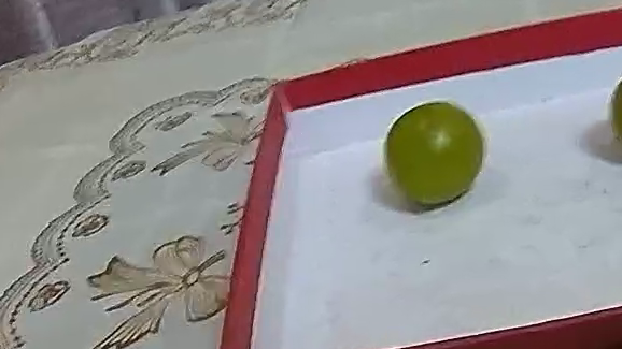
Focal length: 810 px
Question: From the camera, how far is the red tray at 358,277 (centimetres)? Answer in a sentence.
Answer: The red tray at 358,277 has a depth from the camera of 25.5 cm.

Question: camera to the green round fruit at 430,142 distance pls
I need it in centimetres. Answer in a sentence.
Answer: Measured from the camera, the green round fruit at 430,142 is 26.5 cm away.

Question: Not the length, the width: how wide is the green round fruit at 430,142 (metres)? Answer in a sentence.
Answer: The real-world width of the green round fruit at 430,142 is close to 0.034 m.

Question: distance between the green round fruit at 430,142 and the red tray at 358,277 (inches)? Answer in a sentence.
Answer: The Euclidean distance from the green round fruit at 430,142 to the red tray at 358,277 measures 2.0 in.

